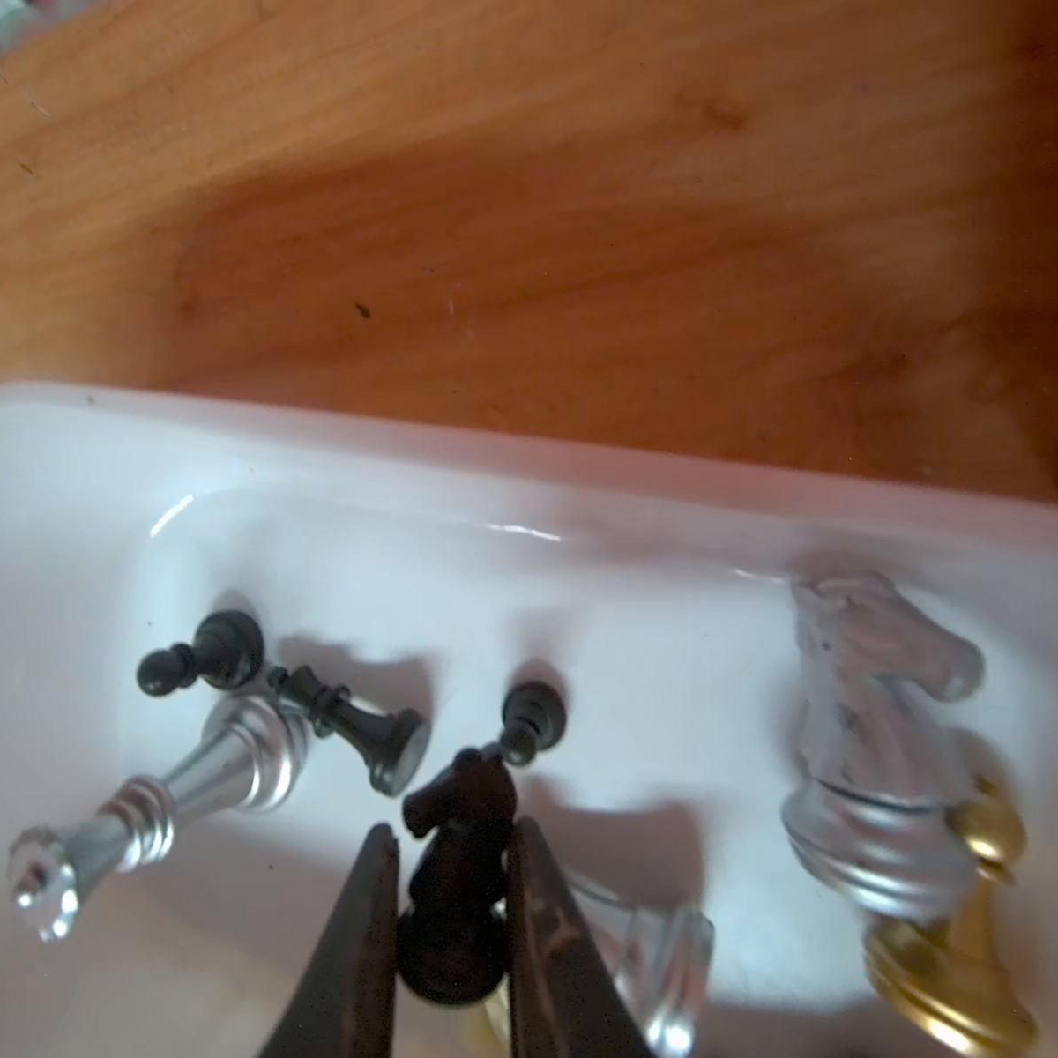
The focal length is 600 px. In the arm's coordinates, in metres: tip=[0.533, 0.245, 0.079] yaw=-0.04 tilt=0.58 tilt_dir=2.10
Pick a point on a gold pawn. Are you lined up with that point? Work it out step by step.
Gold pawn: at (935, 972)
Spot straight below the gripper: (459, 855)
Error right in the picture ≈ 0.077 m
Error up in the picture ≈ -0.025 m
Picture right, in the arm's axes = (cos(yaw), sin(yaw)) = (cos(-0.04), sin(-0.04)) = (0.999, -0.040)
Picture up, in the arm's axes = (-sin(yaw), cos(yaw)) = (0.040, 0.999)
Move = error right * picture right + error up * picture up = 0.077 * (0.999, -0.040) + (-0.025) * (0.040, 0.999) = (0.076, -0.028) m
Target = tip + move = (0.533, 0.245) + (0.076, -0.028) = (0.609, 0.217) m
Distance to move = sqrt(0.076^2 + (-0.028)^2) = 0.081 m
Lined up (within 0.02 m)? 0.081 >= 0.02, so no
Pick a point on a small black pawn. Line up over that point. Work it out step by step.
Small black pawn: at (224, 651)
Spot straight below the gripper: (459, 855)
Error right in the picture ≈ -0.083 m
Error up in the picture ≈ 0.017 m
Picture right, in the arm's axes = (cos(yaw), sin(yaw)) = (cos(-0.04), sin(-0.04)) = (0.999, -0.040)
Picture up, in the arm's axes = (-sin(yaw), cos(yaw)) = (0.040, 0.999)
Move = error right * picture right + error up * picture up = -0.083 * (0.999, -0.040) + 0.017 * (0.040, 0.999) = (-0.082, 0.020) m
Target = tip + move = (0.533, 0.245) + (-0.082, 0.020) = (0.451, 0.265) m
Distance to move = sqrt((-0.082)^2 + 0.020^2) = 0.084 m
Already lined up (within 0.02 m)? 0.084 >= 0.02, so no
